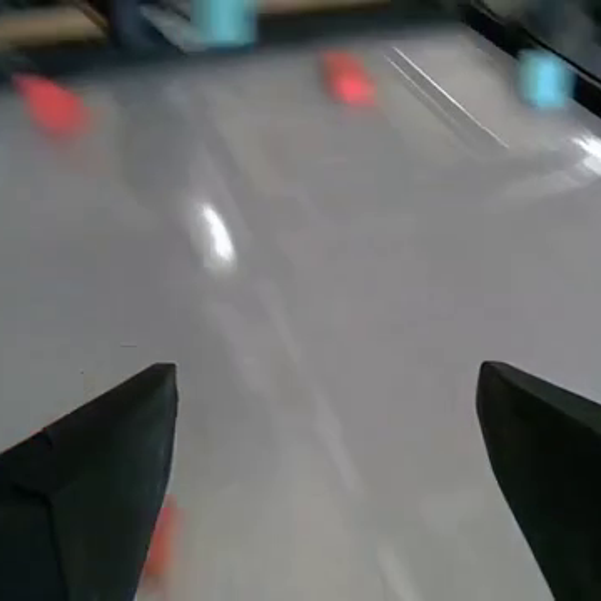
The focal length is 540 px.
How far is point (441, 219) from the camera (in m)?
0.369
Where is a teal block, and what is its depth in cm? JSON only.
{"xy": [546, 75], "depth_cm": 46.7}
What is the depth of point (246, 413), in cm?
26.9
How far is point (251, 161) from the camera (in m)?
0.418
